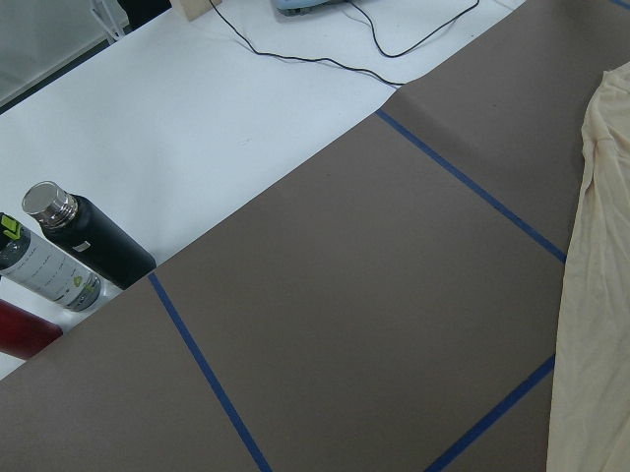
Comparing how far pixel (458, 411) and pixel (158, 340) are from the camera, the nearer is pixel (458, 411).
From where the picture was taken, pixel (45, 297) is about 68.0 centimeters away.
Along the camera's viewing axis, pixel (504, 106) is 64.2 centimeters out.
